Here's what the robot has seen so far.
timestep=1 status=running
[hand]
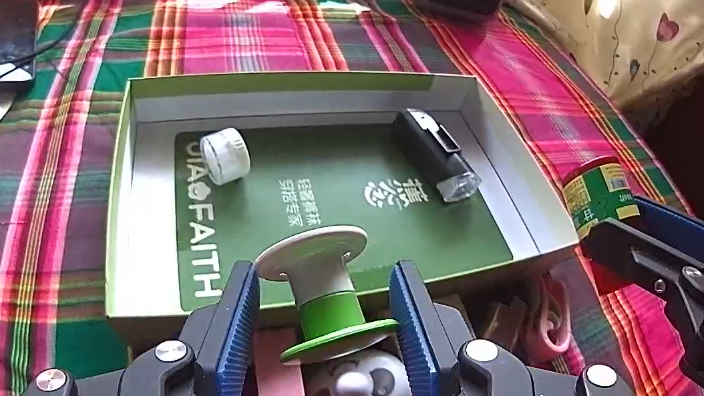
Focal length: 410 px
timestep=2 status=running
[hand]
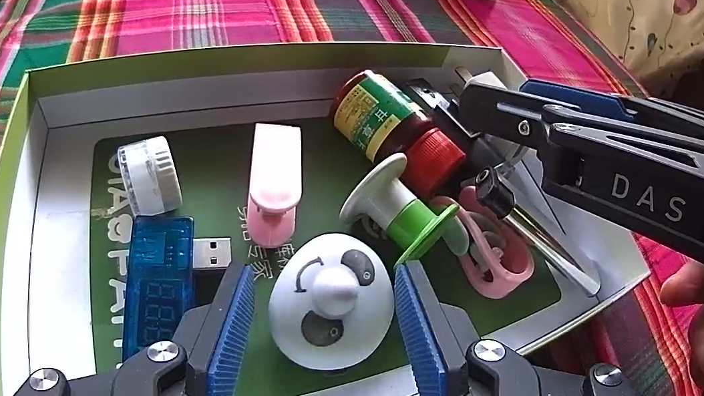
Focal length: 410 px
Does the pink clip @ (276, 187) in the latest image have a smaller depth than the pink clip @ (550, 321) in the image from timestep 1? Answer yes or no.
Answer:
Yes.
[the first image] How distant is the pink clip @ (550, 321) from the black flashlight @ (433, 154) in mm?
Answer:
120 millimetres.
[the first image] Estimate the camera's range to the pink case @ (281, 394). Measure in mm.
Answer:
138 millimetres.
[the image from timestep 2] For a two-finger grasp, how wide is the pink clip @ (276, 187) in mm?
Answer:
18 millimetres.
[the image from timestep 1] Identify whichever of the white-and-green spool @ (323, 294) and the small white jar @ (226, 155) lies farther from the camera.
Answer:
The small white jar.
